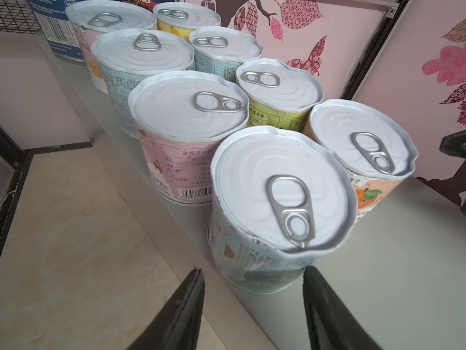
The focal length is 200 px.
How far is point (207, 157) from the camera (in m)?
0.114
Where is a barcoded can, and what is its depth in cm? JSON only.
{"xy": [284, 207], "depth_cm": 9.0}
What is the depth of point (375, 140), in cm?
13.5
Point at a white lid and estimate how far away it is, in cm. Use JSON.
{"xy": [163, 109], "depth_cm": 11.8}
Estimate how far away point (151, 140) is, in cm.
10.9
